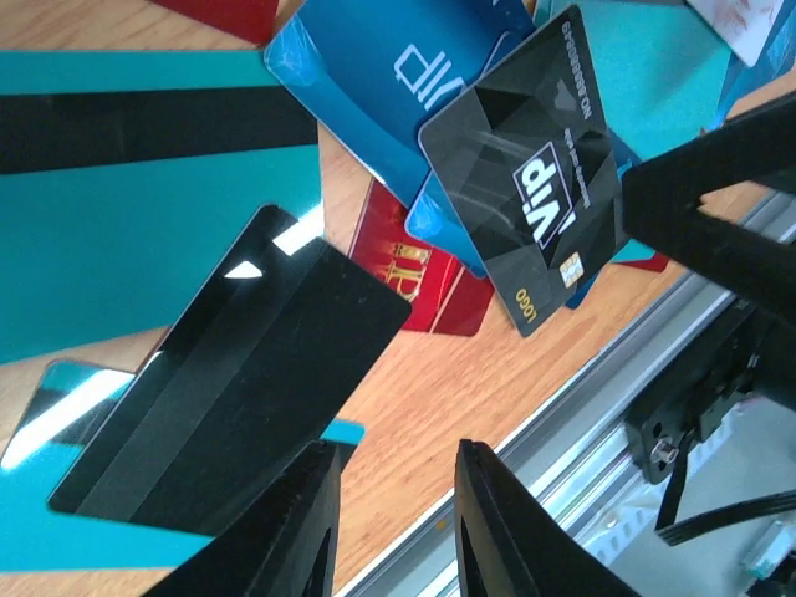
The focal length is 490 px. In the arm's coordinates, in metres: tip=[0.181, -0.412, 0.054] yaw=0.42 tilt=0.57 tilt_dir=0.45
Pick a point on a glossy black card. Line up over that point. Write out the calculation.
Glossy black card: pixel (230, 398)
Going straight down, the gripper lands at: (311, 364)
Offset right in the picture ≈ -0.022 m
Offset up in the picture ≈ -0.002 m
Picture right, in the arm's axes = (cos(yaw), sin(yaw)) = (cos(0.42), sin(0.42)) = (0.913, 0.408)
Picture up, in the arm's axes = (-sin(yaw), cos(yaw)) = (-0.408, 0.913)
Move = offset right * picture right + offset up * picture up = -0.022 * (0.913, 0.408) + (-0.002) * (-0.408, 0.913) = (-0.019, -0.011) m
New position = tip + move = (0.181, -0.412) + (-0.019, -0.011) = (0.162, -0.423) m
Distance to move = sqrt((-0.019)^2 + (-0.011)^2) = 0.022 m
Lined up to begin with (within 0.02 m)? 0.022 >= 0.02, so no
